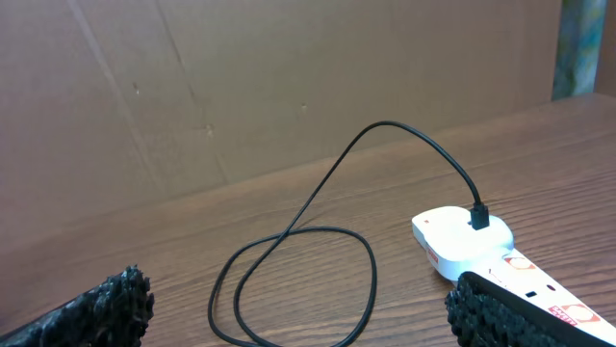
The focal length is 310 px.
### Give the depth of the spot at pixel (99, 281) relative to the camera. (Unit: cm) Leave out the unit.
45.9

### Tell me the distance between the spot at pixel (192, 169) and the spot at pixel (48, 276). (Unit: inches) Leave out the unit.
11.6

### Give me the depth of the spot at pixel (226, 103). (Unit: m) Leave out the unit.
0.586

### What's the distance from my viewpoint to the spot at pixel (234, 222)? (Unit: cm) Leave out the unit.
51.0

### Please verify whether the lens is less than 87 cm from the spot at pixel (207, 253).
Yes.

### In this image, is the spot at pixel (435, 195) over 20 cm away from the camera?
Yes.

